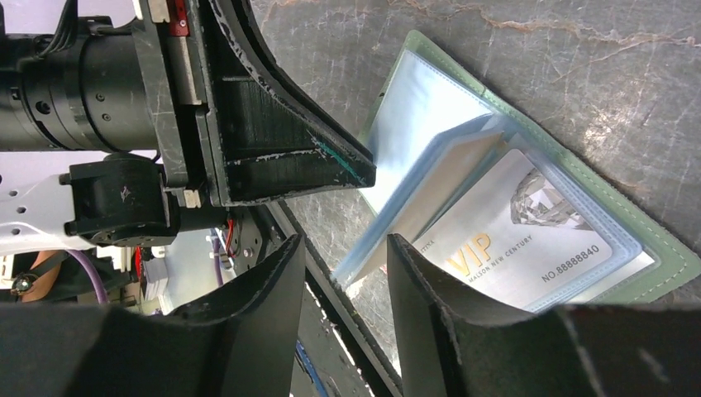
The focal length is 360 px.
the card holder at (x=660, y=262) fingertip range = 11 cm.
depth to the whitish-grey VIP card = 16 cm.
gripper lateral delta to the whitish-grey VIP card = Right by 7 cm.
